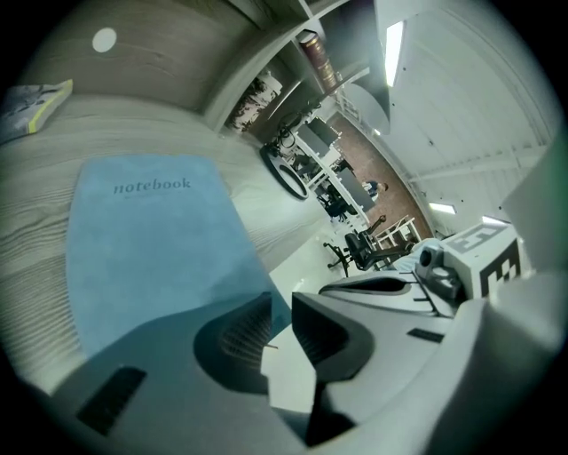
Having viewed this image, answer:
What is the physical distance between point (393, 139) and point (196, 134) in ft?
15.922

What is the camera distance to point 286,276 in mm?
1290

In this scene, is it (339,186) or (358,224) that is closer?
(339,186)

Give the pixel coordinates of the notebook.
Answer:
[150,249]

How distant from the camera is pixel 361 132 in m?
3.589

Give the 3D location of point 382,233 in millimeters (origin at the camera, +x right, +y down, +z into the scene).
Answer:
(3286, 216, 3815)

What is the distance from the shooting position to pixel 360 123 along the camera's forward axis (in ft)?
11.536

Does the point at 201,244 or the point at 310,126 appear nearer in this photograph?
the point at 201,244

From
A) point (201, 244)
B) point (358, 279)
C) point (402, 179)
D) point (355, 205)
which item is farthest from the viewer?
point (402, 179)

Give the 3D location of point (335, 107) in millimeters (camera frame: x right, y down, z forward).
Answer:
(1911, -4314, 3698)

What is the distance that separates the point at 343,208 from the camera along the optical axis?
2880 mm

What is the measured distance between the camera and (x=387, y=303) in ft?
0.285

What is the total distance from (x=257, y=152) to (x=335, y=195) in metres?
2.838

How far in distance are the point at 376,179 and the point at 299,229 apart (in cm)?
490.1

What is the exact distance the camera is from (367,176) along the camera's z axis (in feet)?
12.664

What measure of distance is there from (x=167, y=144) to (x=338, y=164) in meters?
2.609

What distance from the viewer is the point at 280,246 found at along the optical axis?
0.194 m

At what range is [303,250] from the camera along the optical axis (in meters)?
1.771
